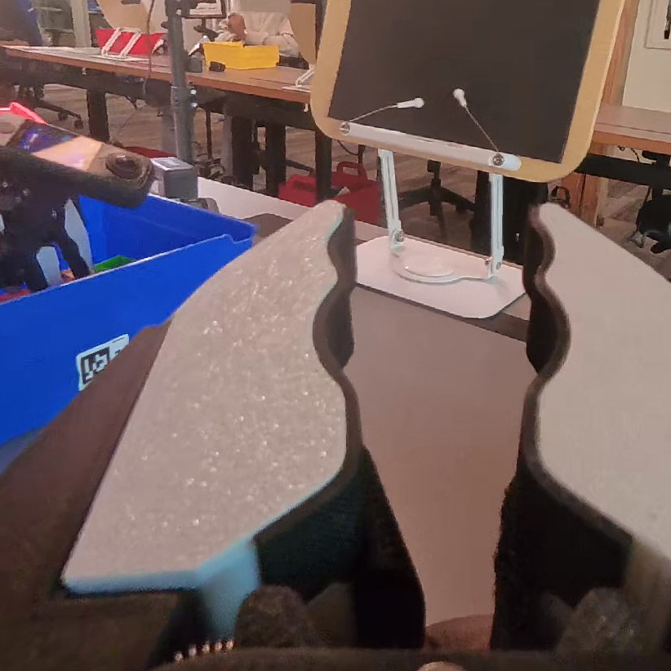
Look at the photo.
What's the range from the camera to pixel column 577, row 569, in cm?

It's roughly 7.1 cm from the lens.

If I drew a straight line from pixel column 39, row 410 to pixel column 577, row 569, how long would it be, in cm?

roughly 47.1 cm

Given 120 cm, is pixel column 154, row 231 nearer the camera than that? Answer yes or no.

Yes.

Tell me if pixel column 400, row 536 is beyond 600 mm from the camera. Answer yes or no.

No.

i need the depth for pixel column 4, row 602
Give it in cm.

The depth is 7.0 cm.

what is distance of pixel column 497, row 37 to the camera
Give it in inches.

23.7 in, roughly.

